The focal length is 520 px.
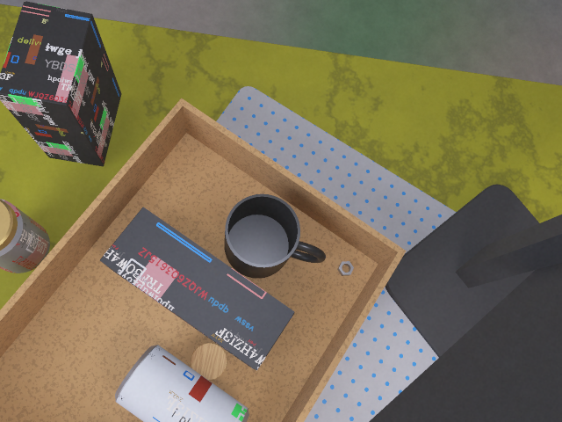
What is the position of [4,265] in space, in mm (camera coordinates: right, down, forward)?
(-278, 54, 526)

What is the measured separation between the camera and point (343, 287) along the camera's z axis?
61.4 cm

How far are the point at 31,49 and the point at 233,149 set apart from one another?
0.224m

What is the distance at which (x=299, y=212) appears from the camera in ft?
2.077

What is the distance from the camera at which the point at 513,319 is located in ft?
1.361

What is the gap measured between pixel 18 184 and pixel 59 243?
0.136m

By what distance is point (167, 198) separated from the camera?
618 millimetres

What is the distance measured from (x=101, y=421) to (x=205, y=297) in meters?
0.175

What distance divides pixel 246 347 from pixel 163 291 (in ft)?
0.328

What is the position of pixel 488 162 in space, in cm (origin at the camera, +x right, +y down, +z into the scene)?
(27.9, -6.6, 68.7)

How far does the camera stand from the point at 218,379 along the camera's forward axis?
1.871 feet

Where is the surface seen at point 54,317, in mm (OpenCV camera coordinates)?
(-247, 116, 568)

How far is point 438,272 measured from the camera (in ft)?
2.053

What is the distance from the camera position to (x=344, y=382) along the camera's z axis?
1.928 feet

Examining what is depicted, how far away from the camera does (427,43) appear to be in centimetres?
152.8

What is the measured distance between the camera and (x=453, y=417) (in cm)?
32.9

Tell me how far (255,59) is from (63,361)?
43.3 centimetres
